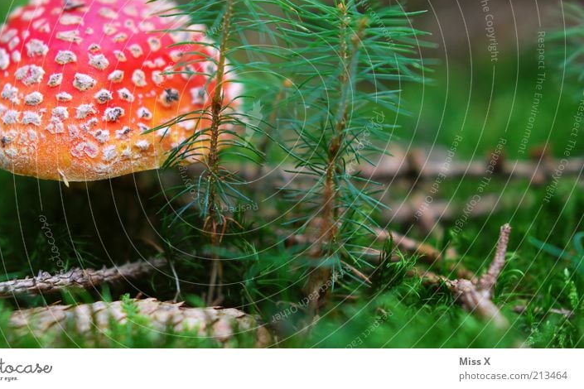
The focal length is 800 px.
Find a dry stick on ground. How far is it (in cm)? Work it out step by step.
Position in the image: (481, 286)
Endpoints: (468, 309), (509, 225)
Apparent size = √((509 - 468)² + (309 - 225)²) = 93 px
Real size ≈ 2.5 cm
Depth = focal length × real size / apparent size = 800 × 2.5 / 93 = 21.5 cm
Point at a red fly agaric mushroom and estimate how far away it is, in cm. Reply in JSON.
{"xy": [85, 84], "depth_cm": 22.5}
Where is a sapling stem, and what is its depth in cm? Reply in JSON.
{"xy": [214, 136], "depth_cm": 21.5}
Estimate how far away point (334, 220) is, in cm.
21.3
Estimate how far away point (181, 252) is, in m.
0.23
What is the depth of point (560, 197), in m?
0.28
